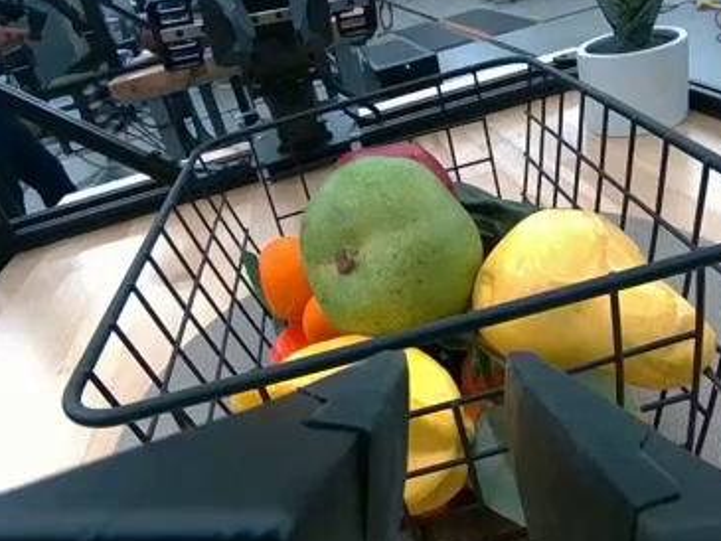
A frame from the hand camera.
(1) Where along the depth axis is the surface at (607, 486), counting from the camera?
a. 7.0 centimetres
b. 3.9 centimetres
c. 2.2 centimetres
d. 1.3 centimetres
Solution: a
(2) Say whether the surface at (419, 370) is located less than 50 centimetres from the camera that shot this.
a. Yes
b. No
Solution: a
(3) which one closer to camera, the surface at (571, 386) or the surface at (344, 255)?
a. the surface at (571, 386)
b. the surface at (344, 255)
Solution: a
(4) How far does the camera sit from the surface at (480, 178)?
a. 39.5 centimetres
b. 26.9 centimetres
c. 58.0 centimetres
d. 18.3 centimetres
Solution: c
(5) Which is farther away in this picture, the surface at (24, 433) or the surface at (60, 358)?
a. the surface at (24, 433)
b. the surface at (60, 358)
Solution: b
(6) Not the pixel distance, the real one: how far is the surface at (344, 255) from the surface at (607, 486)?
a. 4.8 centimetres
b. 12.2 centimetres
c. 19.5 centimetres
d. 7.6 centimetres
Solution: c
